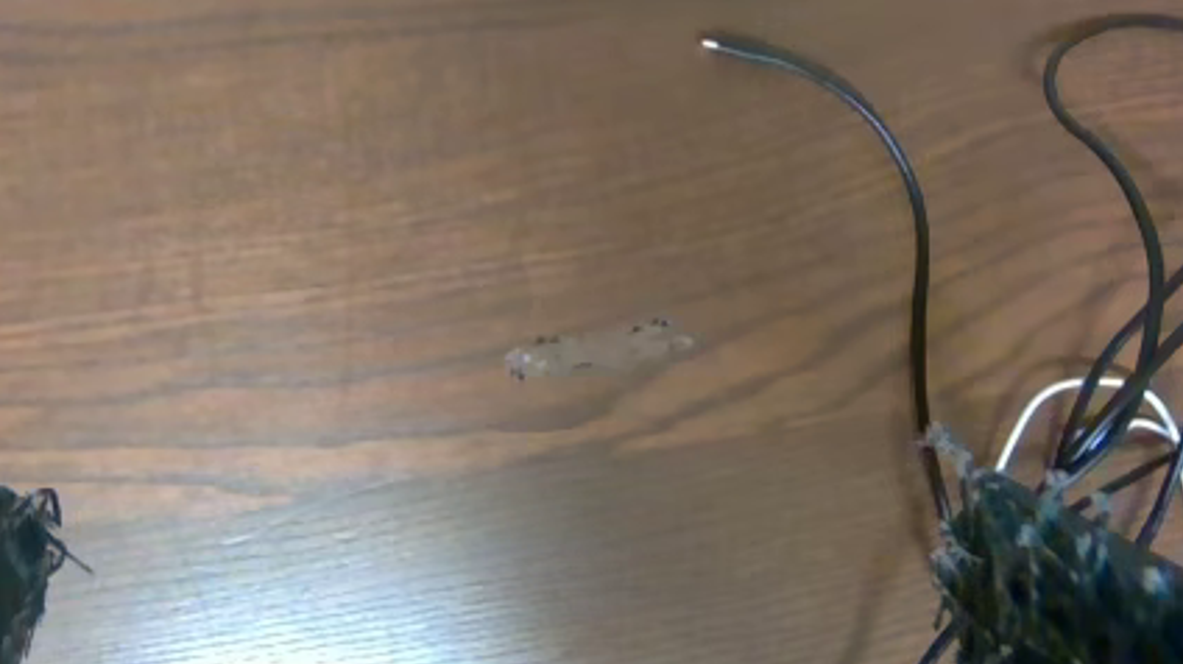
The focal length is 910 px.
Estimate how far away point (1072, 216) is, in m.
0.41
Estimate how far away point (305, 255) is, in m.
0.39
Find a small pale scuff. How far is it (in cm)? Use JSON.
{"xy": [623, 350], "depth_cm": 39.6}
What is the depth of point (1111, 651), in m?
0.07
